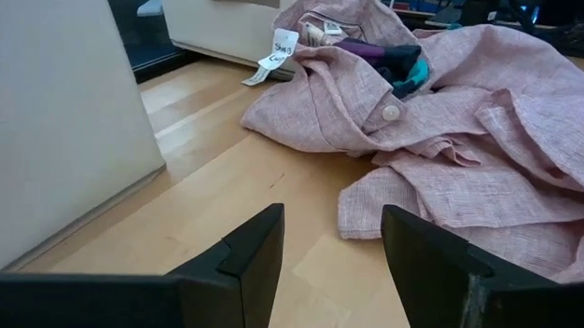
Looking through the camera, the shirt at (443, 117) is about 24.5 cm away.
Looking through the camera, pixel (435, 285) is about 6.9 cm away.
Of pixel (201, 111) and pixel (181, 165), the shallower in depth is pixel (181, 165).
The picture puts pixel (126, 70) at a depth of 22.2 cm.
